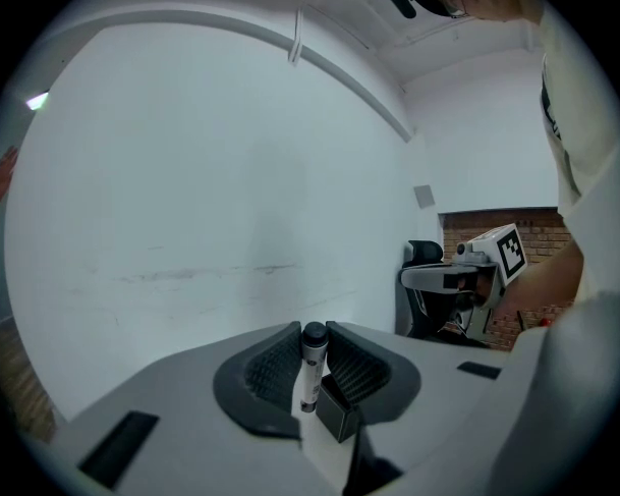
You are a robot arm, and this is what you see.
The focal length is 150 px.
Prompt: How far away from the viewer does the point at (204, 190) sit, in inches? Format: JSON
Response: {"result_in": 13.2}

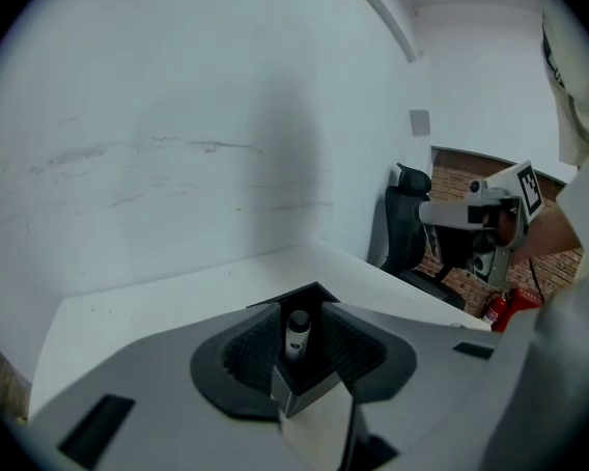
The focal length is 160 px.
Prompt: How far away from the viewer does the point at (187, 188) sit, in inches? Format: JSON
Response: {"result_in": 10.8}

